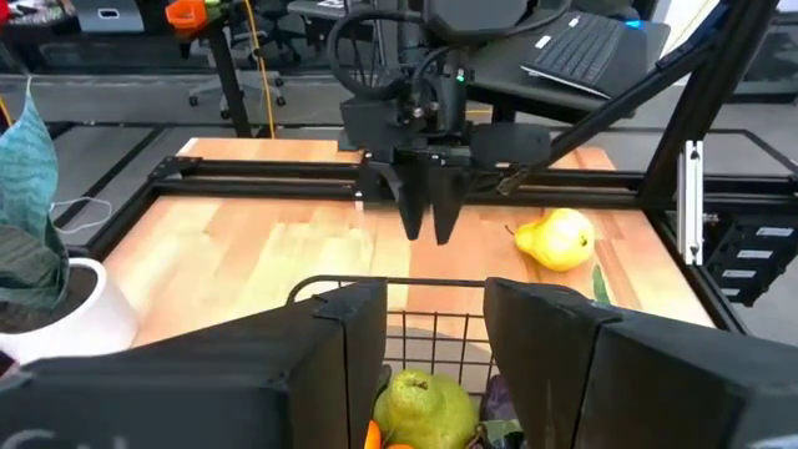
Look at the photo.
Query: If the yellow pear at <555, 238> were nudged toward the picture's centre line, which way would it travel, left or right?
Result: left
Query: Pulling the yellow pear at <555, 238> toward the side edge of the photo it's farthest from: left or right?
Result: left
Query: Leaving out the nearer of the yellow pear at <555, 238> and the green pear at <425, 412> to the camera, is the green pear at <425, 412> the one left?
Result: no
